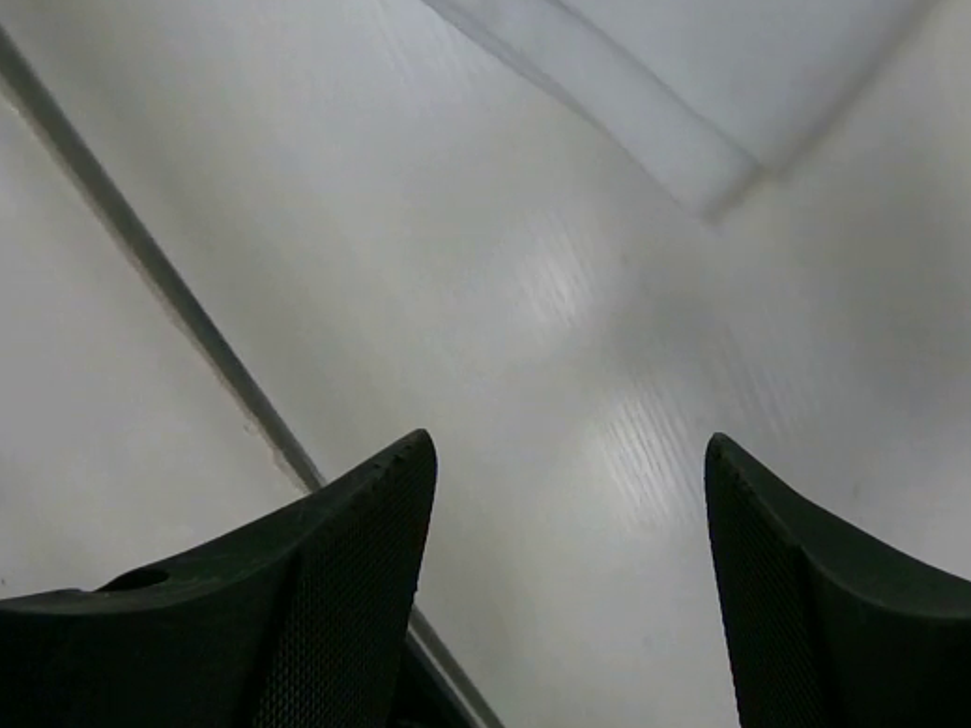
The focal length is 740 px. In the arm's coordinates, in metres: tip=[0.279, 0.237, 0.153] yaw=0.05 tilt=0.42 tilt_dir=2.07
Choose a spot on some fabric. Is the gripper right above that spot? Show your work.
Fabric: at (711, 34)
Spot straight below the gripper: (658, 226)
Error right in the image ≈ 0.015 m
Error up in the image ≈ 0.066 m
Image right, in the arm's axes = (cos(yaw), sin(yaw)) = (cos(0.05), sin(0.05)) = (0.999, 0.050)
Image up, in the arm's axes = (-sin(yaw), cos(yaw)) = (-0.050, 0.999)
Move = error right × image right + error up × image up = 0.015 × (0.999, 0.050) + 0.066 × (-0.050, 0.999) = (0.012, 0.067) m
New position = tip + move = (0.279, 0.237) + (0.012, 0.067) = (0.291, 0.304) m
Length of the move = √(0.012² + 0.067²) = 0.068 m
Lined up (within 0.02 m)? 0.068 ≥ 0.02, so no
